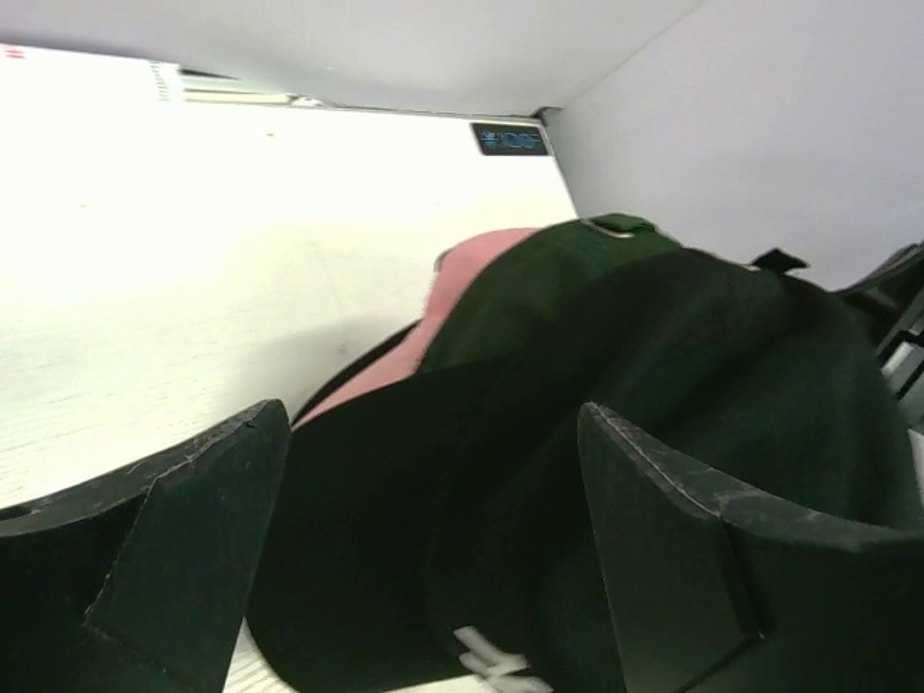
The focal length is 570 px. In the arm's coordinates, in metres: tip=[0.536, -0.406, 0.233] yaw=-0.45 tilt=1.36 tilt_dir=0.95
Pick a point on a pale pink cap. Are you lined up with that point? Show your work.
Pale pink cap: pixel (452, 272)
Where the gripper would land if it went straight down: (194, 505)
Error right in the image ≈ 0.052 m
Error up in the image ≈ 0.092 m
Image right, in the arm's axes = (cos(yaw), sin(yaw)) = (cos(-0.45), sin(-0.45)) = (0.900, -0.435)
Image up, in the arm's axes = (-sin(yaw), cos(yaw)) = (0.435, 0.900)
Move = error right × image right + error up × image up = 0.052 × (0.900, -0.435) + 0.092 × (0.435, 0.900) = (0.087, 0.060) m
Target = tip + move = (0.536, -0.406) + (0.087, 0.060) = (0.623, -0.346) m
Length of the move = √(0.087² + 0.060²) = 0.106 m
Lined up (within 0.02 m)? 0.106 ≥ 0.02, so no
